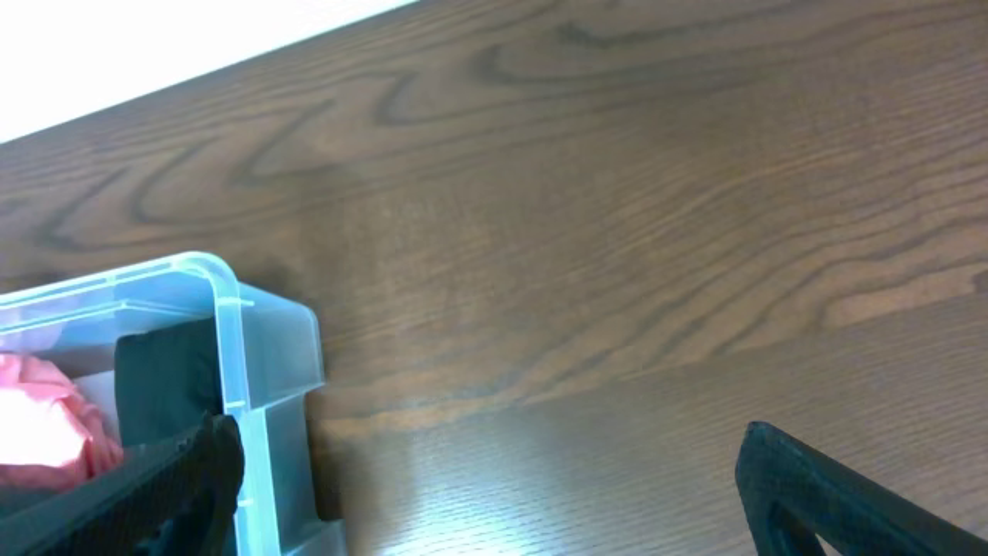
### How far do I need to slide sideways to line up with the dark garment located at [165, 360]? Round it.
24cm to the left

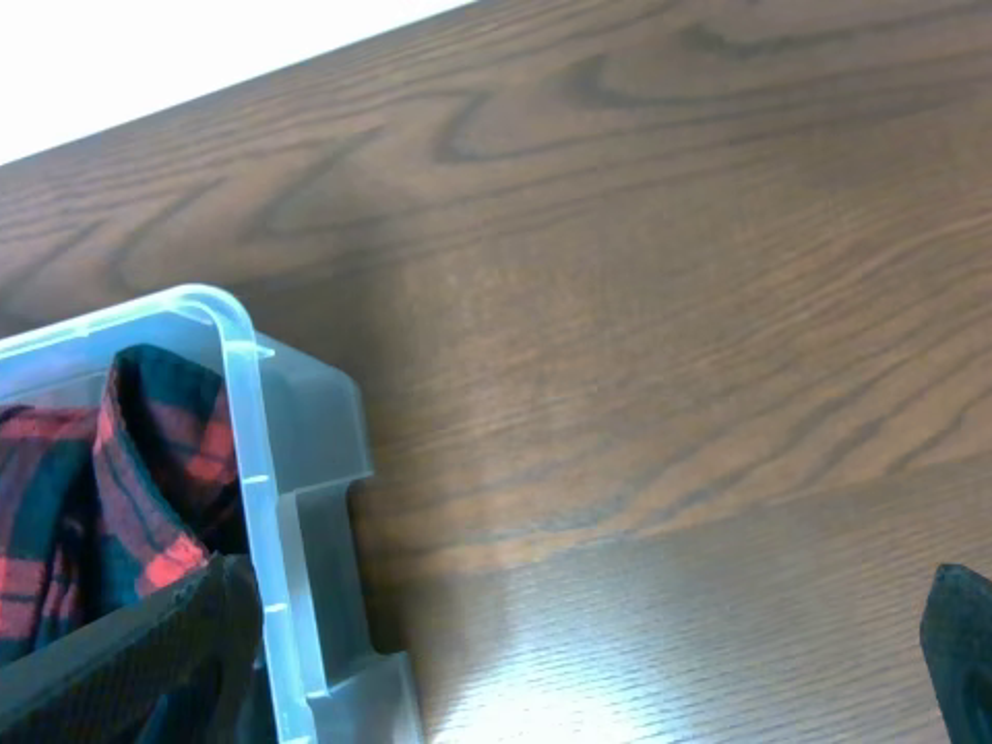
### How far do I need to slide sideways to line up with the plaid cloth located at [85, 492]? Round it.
20cm to the left

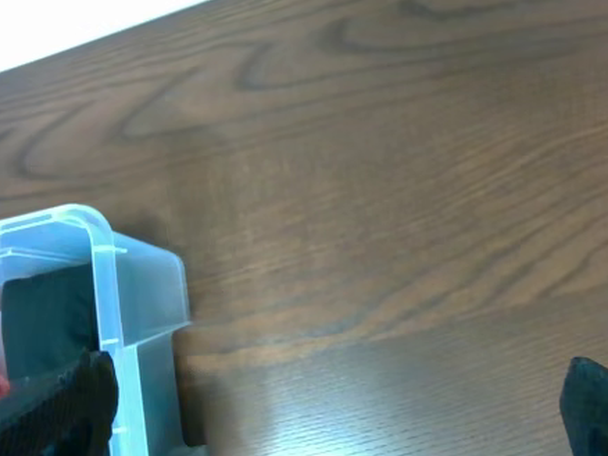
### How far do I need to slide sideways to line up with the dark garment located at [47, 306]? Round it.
24cm to the left

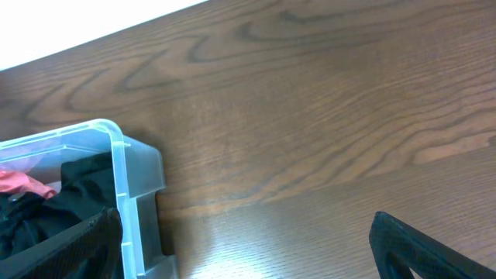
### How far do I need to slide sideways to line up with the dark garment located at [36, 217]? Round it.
31cm to the left

